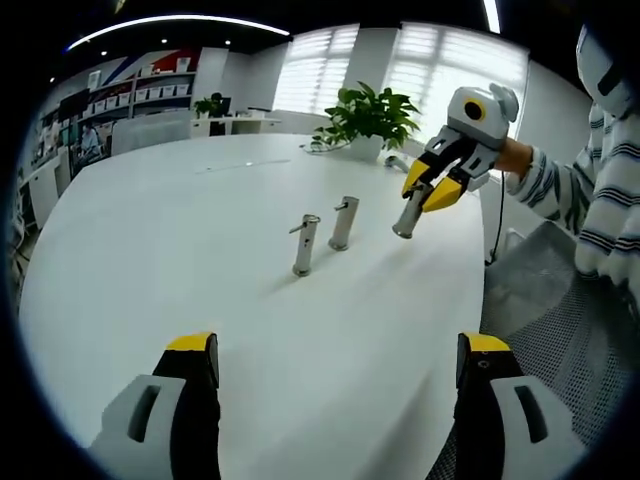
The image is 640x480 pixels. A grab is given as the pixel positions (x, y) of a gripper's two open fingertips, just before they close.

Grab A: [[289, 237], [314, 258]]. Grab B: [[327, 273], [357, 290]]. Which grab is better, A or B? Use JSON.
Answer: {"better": "A", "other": "misses"}

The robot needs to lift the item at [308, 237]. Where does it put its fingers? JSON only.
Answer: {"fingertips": [[288, 234], [316, 261]]}

